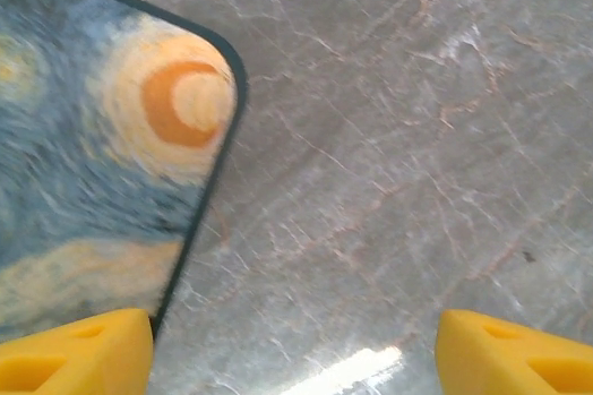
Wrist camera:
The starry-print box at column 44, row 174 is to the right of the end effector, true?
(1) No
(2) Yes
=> 1
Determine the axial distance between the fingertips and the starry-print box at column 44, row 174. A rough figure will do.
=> 11mm
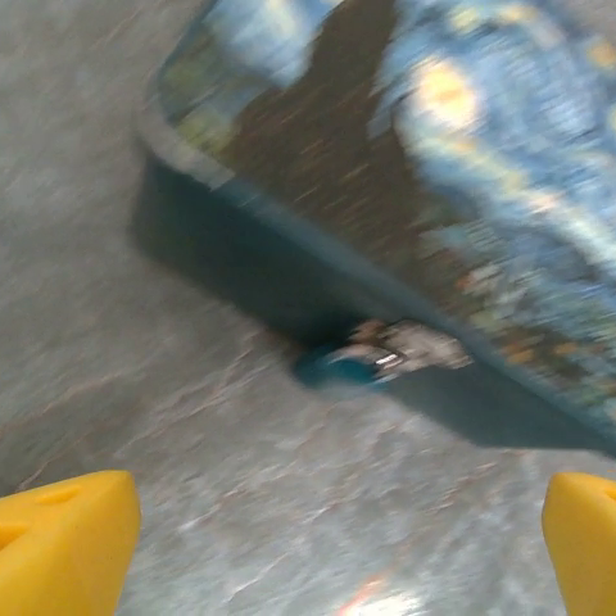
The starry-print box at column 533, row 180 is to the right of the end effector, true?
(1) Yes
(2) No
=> 1
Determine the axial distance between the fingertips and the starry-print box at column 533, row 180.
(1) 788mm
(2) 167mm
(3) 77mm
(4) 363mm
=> 3
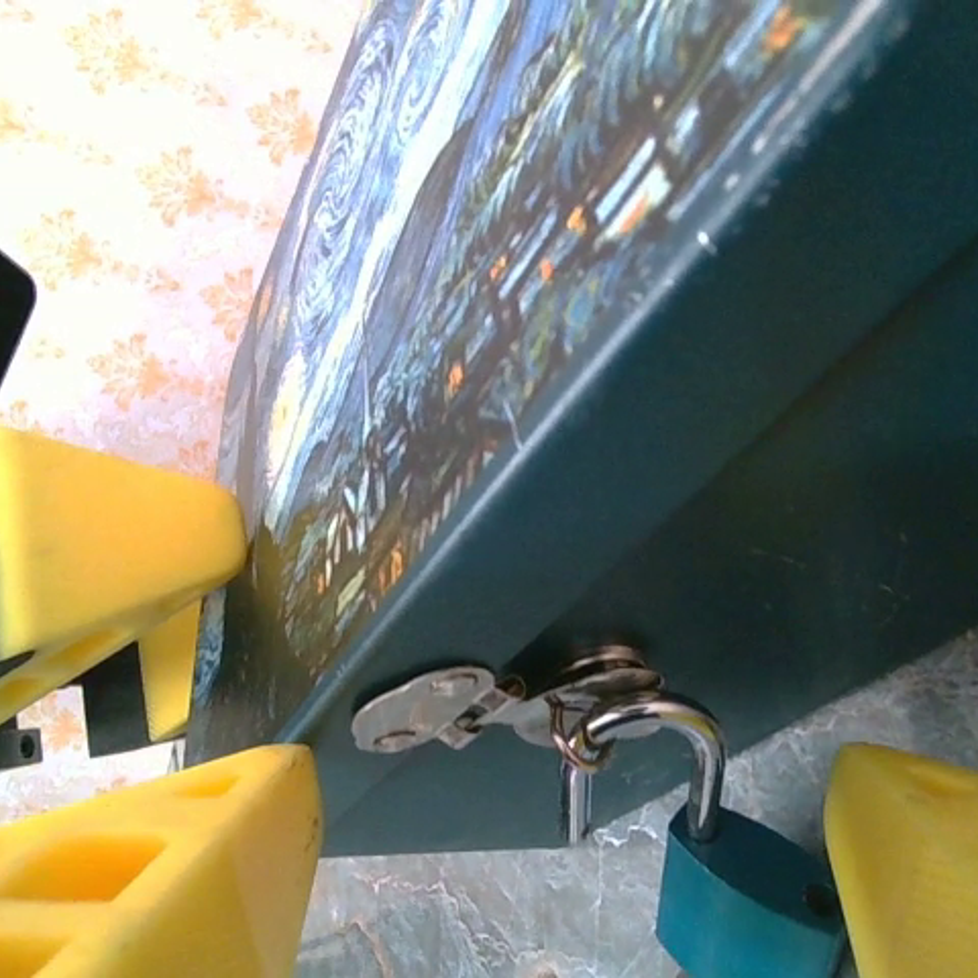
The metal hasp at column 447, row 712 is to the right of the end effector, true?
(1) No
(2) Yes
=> 1
